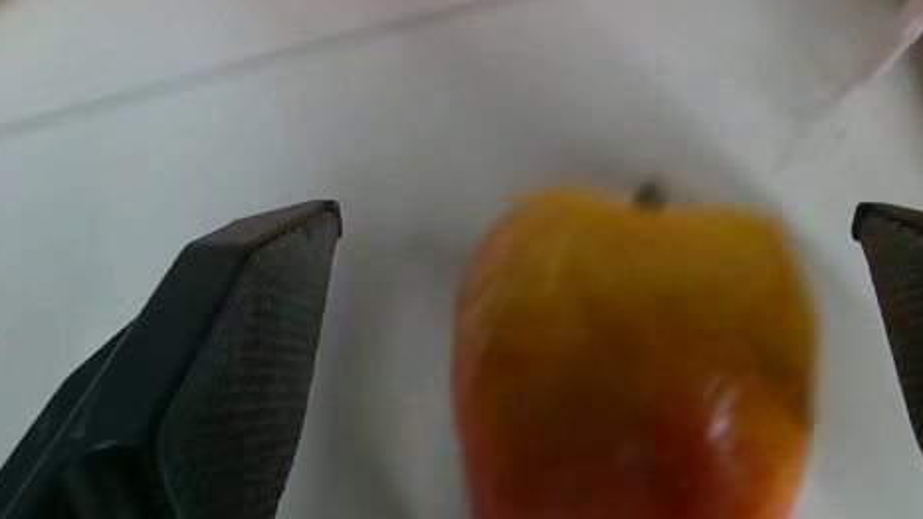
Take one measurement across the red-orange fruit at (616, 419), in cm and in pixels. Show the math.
Physical size: about 4.8 cm
Endpoints: (455, 414), (813, 426)
Apparent size = sqrt((813 - 455)^2 + (426 - 414)^2) = 358 px
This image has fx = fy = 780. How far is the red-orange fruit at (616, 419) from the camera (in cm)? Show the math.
Depth = focal length * physical size / apparent size = 780 * 4.8 / 358 = 10.5 cm
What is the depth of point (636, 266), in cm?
10.5
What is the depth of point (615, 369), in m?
0.10
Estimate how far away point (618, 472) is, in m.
0.10
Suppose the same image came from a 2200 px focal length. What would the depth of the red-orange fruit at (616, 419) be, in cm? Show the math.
Depth = focal length * physical size / apparent size = 2200 * 4.8 / 358 = 29.5 cm
